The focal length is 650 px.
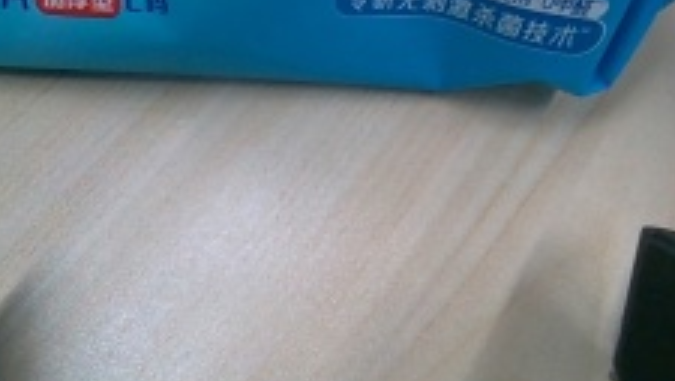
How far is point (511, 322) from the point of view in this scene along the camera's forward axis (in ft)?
0.349

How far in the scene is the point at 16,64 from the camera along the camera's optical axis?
108 millimetres

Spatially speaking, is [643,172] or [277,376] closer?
[277,376]

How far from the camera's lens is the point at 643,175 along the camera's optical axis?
0.123 metres

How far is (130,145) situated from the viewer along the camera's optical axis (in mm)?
111

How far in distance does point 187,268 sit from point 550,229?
0.200ft

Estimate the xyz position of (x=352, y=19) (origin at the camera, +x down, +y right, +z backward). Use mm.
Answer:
(-27, 2, -107)

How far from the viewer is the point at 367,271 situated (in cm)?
10.7

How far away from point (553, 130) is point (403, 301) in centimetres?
4.5

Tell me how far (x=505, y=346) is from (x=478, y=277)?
12 mm

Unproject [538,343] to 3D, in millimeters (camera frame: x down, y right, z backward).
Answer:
(24, 30, -105)

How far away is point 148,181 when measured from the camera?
4.27 inches

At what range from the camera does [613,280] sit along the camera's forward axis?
0.112 meters

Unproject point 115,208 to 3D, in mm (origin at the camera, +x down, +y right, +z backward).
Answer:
(3, -37, -105)

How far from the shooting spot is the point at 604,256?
11.4cm

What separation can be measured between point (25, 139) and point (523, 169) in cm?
8.8

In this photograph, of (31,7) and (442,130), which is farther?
(442,130)

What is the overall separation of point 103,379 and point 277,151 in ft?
0.158

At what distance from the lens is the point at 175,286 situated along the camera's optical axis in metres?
0.100
